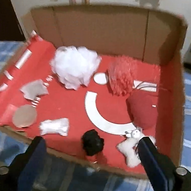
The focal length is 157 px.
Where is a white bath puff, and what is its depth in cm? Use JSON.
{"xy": [76, 67], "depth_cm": 29.0}
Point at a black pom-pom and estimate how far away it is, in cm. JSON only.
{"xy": [92, 142], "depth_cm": 22.5}
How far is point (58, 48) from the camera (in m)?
0.41
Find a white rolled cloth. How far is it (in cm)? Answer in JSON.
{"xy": [54, 126], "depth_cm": 25.6}
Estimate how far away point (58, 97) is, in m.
0.32
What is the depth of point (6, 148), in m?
0.26
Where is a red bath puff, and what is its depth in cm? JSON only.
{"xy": [121, 77], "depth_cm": 28.0}
